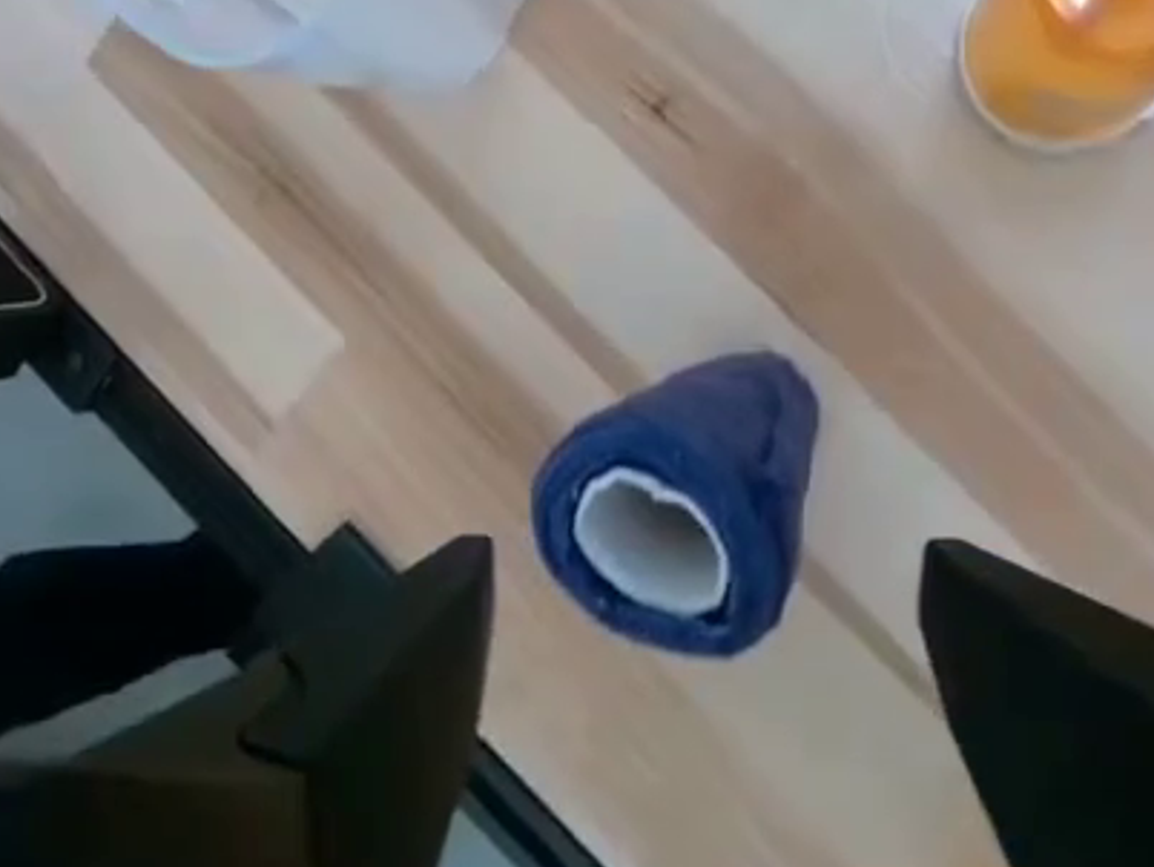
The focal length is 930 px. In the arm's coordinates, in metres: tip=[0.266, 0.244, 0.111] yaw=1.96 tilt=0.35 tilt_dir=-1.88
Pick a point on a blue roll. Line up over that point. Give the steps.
Blue roll: at (667, 492)
Going straight down, the gripper lands at: (736, 537)
Offset right in the image ≈ -0.009 m
Offset up in the image ≈ 0.006 m
Image right, in the arm's axes = (cos(yaw), sin(yaw)) = (cos(1.96), sin(1.96)) = (-0.379, 0.925)
Image up, in the arm's axes = (-sin(yaw), cos(yaw)) = (-0.925, -0.379)
Move = offset right · image right + offset up · image up = -0.009 · (-0.379, 0.925) + 0.006 · (-0.925, -0.379) = (-0.002, -0.011) m
Goal = tip + move = (0.266, 0.244) + (-0.002, -0.011) = (0.264, 0.233) m
Length of the move = √((-0.002)² + (-0.011)²) = 0.011 m
Lined up before the move (within 0.02 m)? 0.011 < 0.02, so yes
